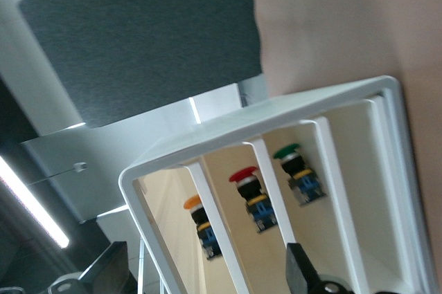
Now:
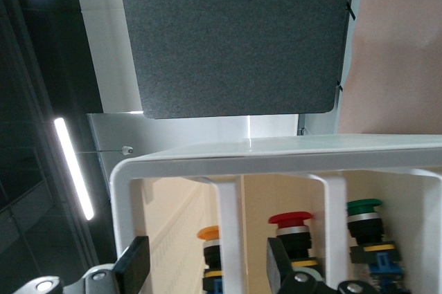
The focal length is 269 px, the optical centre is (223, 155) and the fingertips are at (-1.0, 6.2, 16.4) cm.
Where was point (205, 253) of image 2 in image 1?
[193, 217]
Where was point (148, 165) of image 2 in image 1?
[140, 168]
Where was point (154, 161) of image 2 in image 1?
[144, 164]
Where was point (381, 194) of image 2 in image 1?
[296, 138]
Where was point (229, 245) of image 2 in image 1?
[208, 204]
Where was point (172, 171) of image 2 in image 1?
[155, 167]
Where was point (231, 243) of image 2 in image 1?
[209, 202]
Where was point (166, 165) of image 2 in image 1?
[151, 164]
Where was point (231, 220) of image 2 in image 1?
[205, 187]
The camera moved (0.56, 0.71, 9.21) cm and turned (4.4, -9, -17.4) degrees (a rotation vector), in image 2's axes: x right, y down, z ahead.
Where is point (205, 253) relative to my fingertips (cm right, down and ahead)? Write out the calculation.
In image 1: (193, 217)
Lens distortion: small
Without the rotation = (193, 217) rotated by (-4.4, 9, 17.4) degrees = (214, 232)
Shift in y = 232 - 253 = -21 px
Pixels from centre = 232 - 155 = 77 px
Depth = (focal length * move down - pixels from centre * move ahead) / shift = (269 * 0.71 - 77 * 9.21) / (-21) = (190.99 - 709.17) / (-21) = -518.18 / (-21) = 24.7 cm
Right of the camera = (x - centre x) * depth / focal length = (205 - 223) * 24.7 / 269 = -1.7 cm
Down from the camera = (y - centre y) * depth / focal length = (253 - 155) * 24.7 / 269 = 9.0 cm
Offset = (right, down, depth) - fingertips = (-1.7, 9.0, 24.7) - (-1.0, 6.2, 16.4) = (-0.7, 2.8, 8.3) cm
Is that point where the fingertips would close? no
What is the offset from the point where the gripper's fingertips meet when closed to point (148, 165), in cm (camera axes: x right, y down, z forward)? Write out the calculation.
In image 1: (140, 168)
Lens distortion: small
Without the rotation = (140, 168) rotated by (-4.4, 9, 17.4) degrees = (181, 169)
Shift in x = 181 - 148 = 33 px
Pixels from centre = 181 - 223 = -42 px
Depth = (focal length * move right - pixels from centre * move ahead) / shift = (269 * 0.56 - (-42) * 9.21) / 33 = (150.64 - (-386.82)) / 33 = 537.46 / 33 = 16.3 cm
Right of the camera = (x - centre x) * depth / focal length = (148 - 223) * 16.3 / 269 = -4.5 cm
Down from the camera = (y - centre y) * depth / focal length = (165 - 155) * 16.3 / 269 = 0.6 cm
Offset = (right, down, depth) - fingertips = (-4.5, 0.6, 16.3) - (-1.0, 6.2, 16.4) = (-3.5, -5.6, -0.1) cm
Is that point where the fingertips would close? no
